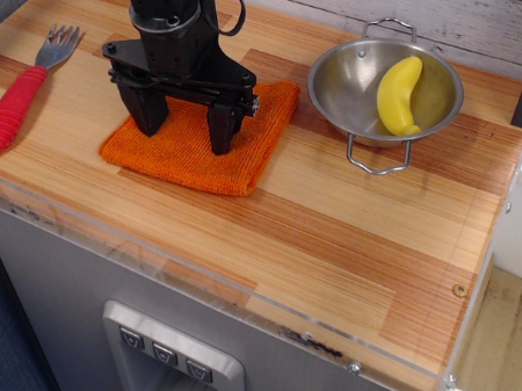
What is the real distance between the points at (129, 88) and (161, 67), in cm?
3.6
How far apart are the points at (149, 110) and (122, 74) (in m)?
0.032
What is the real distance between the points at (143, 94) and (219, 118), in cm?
5.7
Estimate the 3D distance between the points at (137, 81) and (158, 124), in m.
0.045
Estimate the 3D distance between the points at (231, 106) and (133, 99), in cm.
6.9
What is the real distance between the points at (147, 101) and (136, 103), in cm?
1.0
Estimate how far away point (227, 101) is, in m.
0.424
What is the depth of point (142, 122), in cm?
46.9
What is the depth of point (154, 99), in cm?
47.0
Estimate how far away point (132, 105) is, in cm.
45.7
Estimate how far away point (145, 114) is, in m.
0.464
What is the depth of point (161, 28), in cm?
38.4
